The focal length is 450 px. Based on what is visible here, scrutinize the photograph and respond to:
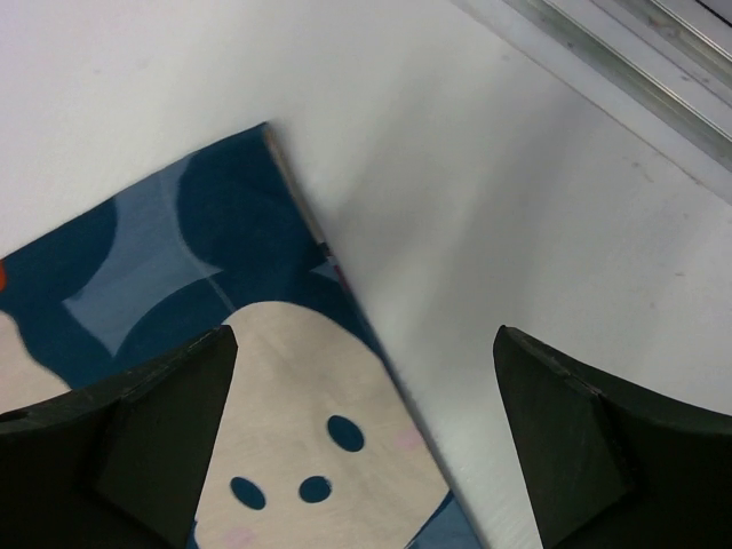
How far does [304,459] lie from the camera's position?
0.668 feet

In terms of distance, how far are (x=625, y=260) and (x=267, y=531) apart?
19.9 centimetres

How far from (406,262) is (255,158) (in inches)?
2.93

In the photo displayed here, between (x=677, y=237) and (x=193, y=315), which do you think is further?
(x=193, y=315)

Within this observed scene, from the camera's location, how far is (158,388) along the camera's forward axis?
96 mm

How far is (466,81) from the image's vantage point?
6.70 inches

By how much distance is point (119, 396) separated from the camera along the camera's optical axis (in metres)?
0.086

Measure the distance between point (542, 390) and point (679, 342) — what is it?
0.109m

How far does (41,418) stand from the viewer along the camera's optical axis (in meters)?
0.072

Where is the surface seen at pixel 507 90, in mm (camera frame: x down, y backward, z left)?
(-69, -169, -55)

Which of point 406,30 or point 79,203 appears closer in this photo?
point 406,30

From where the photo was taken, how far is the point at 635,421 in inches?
2.79

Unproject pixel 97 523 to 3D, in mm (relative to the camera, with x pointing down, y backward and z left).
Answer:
(43, -76, 45)

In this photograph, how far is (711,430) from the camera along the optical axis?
6.1 cm

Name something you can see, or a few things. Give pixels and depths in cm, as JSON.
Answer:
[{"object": "metal rail", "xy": [641, 57], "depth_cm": 17.9}, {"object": "cloth", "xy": [207, 263], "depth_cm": 19.2}]

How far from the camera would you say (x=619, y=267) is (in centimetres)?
17.5

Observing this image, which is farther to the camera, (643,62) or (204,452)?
(643,62)

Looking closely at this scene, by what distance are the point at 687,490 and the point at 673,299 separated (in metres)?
0.142
